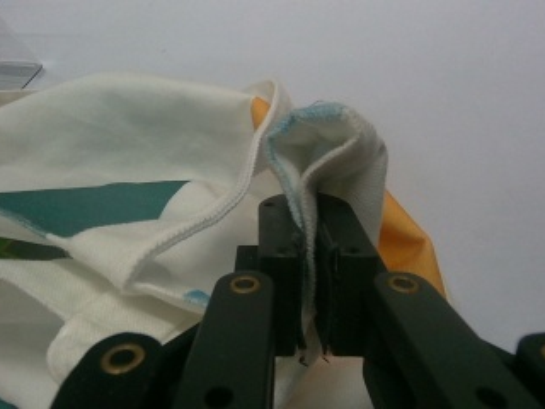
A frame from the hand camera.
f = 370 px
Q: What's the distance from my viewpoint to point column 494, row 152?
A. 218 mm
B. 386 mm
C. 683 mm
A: A
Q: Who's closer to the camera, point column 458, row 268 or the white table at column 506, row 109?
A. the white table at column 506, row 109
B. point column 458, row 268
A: B
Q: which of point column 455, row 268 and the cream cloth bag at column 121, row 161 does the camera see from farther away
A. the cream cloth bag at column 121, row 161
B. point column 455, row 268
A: A
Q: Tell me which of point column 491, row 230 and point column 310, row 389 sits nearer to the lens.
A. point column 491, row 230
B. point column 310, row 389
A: B
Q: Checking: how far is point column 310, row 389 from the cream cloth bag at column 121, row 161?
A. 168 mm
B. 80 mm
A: A
